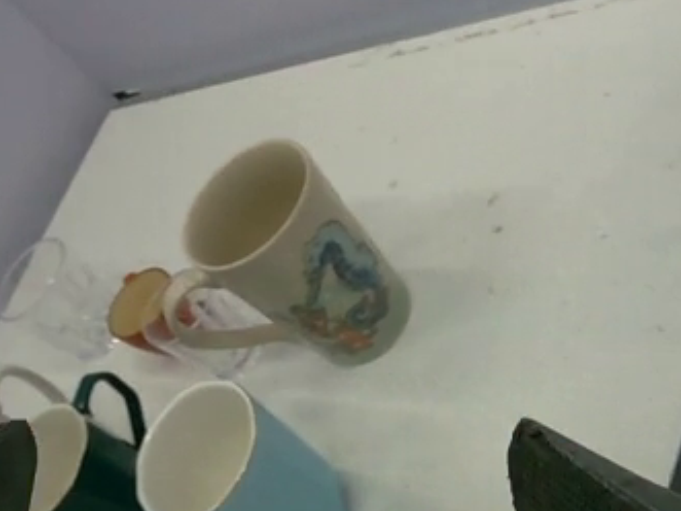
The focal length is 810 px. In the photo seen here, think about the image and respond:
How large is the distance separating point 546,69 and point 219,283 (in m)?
0.293

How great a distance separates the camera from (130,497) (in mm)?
488

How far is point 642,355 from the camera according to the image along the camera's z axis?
1.435ft

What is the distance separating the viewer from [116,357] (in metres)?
0.690

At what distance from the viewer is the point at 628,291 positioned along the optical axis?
1.522 ft

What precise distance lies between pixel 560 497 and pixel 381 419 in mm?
388

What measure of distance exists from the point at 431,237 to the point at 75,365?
357 mm

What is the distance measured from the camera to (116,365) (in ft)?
2.246

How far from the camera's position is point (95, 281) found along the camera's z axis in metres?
0.699

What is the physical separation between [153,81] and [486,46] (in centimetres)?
46.1

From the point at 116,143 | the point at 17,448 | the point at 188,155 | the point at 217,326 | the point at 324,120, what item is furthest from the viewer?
the point at 116,143

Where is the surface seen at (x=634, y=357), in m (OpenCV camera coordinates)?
(0.155, 0.055, 0.440)

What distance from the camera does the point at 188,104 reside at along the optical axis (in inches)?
34.54

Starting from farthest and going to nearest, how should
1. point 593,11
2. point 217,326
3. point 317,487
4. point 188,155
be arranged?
point 188,155, point 593,11, point 217,326, point 317,487

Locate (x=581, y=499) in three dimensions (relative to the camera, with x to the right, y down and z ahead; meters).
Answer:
(0.033, 0.034, 0.113)

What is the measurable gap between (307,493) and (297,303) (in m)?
0.110

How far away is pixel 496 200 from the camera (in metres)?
0.556

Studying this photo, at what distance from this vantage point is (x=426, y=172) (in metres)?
0.611

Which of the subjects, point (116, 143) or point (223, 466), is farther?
point (116, 143)

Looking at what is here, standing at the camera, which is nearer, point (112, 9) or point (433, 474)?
point (433, 474)

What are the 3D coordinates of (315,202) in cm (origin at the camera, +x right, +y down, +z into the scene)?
(-1.4, -2.8, 45.1)

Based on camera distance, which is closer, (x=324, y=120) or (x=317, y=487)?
(x=317, y=487)

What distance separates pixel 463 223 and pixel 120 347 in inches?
12.71
